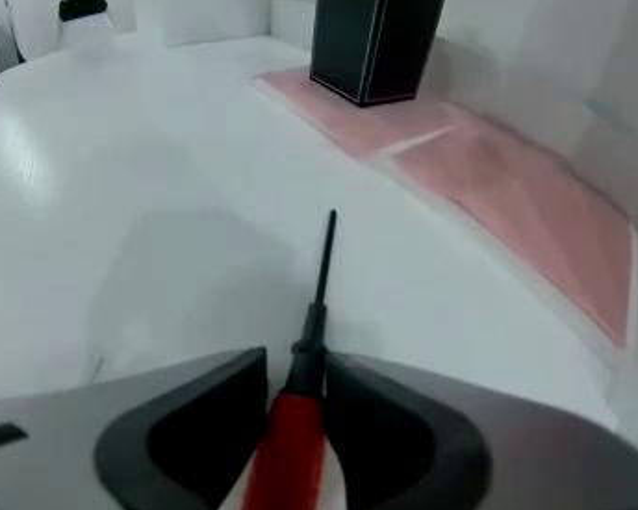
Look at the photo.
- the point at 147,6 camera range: 463 mm
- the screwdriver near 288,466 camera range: 91 mm
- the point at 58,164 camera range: 174 mm
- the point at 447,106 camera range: 281 mm
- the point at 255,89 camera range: 282 mm
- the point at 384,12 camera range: 176 mm
